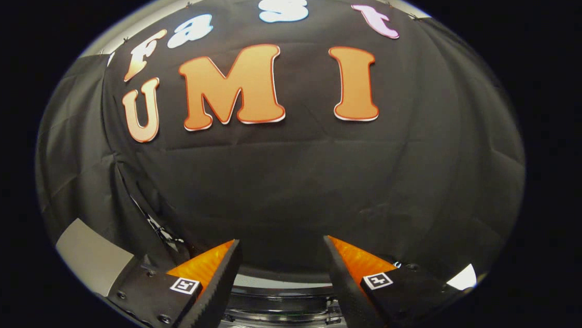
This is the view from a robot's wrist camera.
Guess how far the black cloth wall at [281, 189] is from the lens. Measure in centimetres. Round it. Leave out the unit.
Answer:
63
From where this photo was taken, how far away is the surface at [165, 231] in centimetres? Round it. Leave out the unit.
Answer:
87
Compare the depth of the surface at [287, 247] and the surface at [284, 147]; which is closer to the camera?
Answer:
surface at [284, 147]
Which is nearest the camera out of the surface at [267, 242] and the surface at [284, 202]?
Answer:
surface at [284, 202]
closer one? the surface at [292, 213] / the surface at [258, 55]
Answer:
surface at [258, 55]
